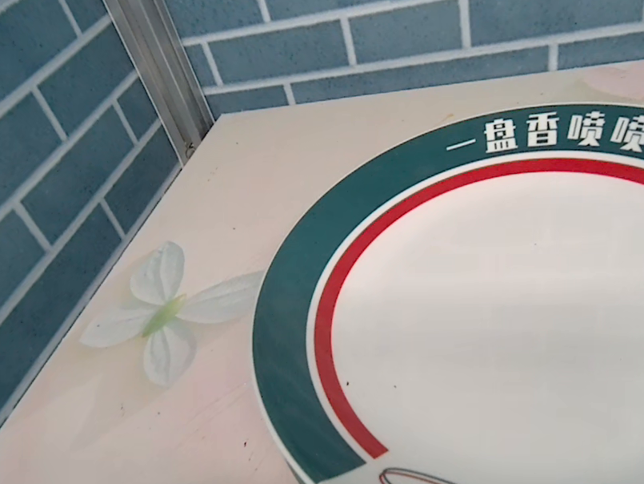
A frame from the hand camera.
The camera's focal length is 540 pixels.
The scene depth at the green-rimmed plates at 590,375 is 6.8 in.
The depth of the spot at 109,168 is 17.4 in.
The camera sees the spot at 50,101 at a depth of 15.8 in.
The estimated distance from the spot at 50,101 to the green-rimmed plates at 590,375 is 15.1 in.
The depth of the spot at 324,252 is 8.7 in.
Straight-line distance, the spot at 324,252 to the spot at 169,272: 6.1 in.
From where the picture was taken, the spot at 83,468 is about 9.5 in away.
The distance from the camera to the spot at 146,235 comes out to 15.2 in.
